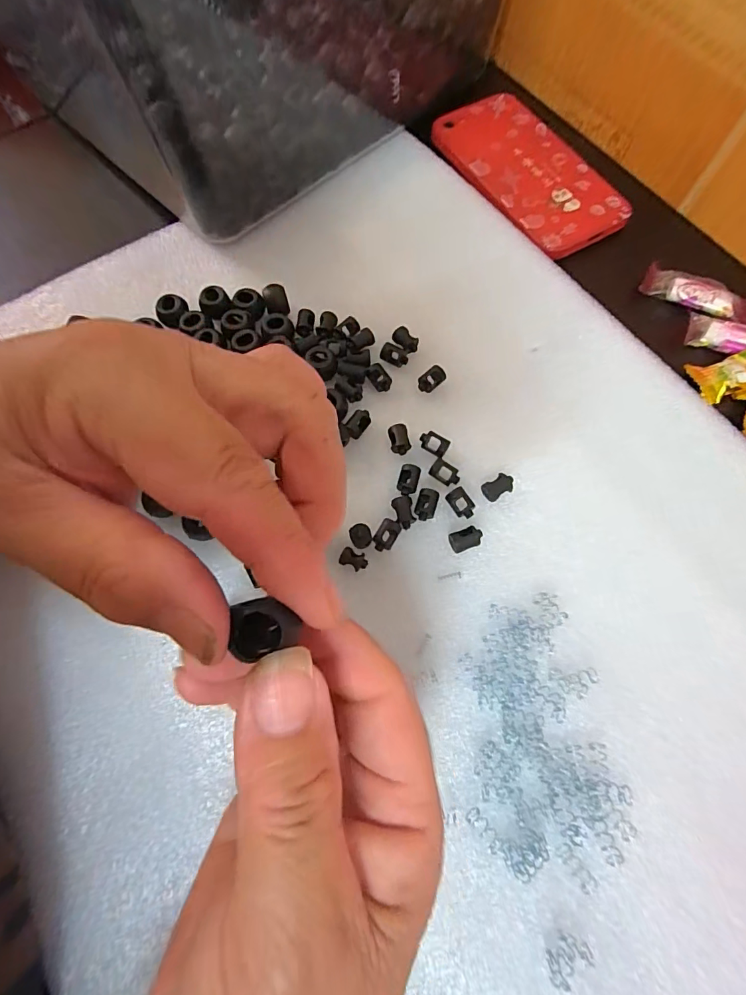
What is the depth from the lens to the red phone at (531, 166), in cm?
29.1
